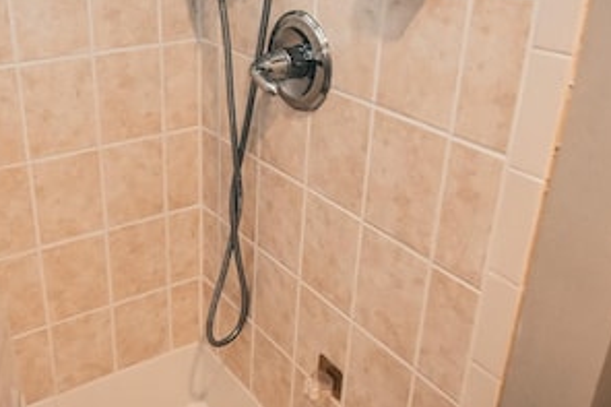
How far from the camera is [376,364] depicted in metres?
1.22

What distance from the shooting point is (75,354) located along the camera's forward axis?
1.58 meters

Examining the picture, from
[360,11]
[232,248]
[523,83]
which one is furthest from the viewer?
[232,248]

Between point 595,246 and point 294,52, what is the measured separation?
1.86ft

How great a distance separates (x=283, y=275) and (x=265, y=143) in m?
0.29

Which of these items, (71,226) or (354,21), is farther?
(71,226)

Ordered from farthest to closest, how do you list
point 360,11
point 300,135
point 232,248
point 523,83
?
point 232,248 > point 300,135 > point 360,11 > point 523,83

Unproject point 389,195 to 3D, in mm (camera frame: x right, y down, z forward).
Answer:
(128, -14, 1089)

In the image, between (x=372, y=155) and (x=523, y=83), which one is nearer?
(x=523, y=83)

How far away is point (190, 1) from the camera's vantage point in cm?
140

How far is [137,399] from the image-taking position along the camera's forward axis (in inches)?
69.0

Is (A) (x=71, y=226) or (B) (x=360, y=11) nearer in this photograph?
(B) (x=360, y=11)

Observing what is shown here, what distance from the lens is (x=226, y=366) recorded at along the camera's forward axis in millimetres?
1746

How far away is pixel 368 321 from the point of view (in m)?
1.21

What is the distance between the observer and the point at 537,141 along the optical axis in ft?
2.79

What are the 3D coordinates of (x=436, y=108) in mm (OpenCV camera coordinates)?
(180, -136, 970)

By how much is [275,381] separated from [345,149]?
657 millimetres

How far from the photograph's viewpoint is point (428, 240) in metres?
1.04

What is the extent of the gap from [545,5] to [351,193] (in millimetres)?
466

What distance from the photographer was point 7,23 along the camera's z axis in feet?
3.90

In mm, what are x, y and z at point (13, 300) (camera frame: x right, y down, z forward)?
(-659, 220, 1411)

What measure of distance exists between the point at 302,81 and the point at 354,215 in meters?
0.26

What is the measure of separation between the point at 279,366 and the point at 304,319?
195mm
